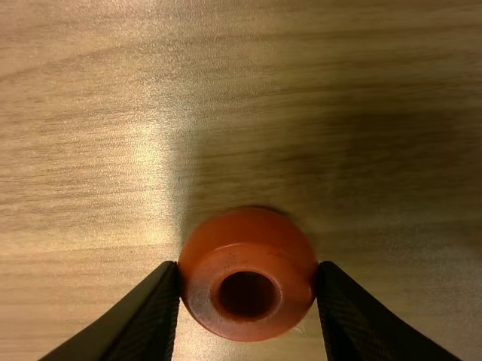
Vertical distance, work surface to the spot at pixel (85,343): 1.9 inches
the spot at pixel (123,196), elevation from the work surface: 0.0 inches
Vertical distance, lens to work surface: 3.4 inches
